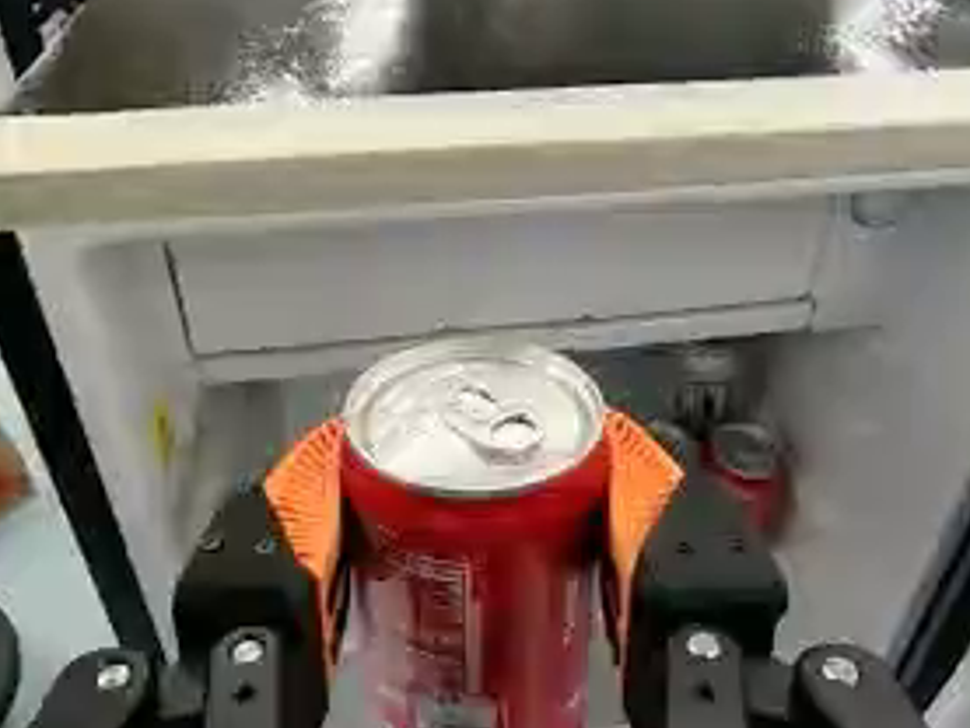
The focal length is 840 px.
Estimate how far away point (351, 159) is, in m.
0.28
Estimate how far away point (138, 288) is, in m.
0.34
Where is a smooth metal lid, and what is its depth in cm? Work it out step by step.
Pixel: (460, 414)
Endpoints: (344, 418), (604, 418)
Apparent size = 604 - 344 = 260 px
Actual size ≈ 5.7 cm
Distance = focal length × actual size / apparent size = 840 × 5.7 / 260 = 18.4 cm
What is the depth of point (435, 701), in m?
0.19
